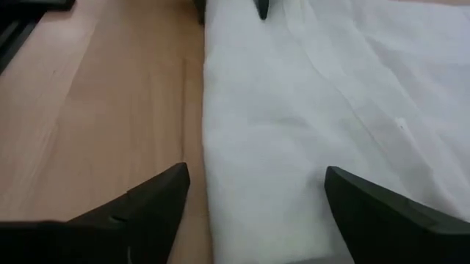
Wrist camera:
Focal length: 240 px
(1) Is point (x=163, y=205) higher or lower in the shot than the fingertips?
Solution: lower
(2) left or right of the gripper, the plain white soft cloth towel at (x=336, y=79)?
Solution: right
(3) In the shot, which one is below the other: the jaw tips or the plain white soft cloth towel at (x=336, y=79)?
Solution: the jaw tips
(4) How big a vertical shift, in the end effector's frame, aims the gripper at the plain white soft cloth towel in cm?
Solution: up 3.4 cm
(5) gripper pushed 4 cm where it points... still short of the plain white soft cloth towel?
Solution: yes
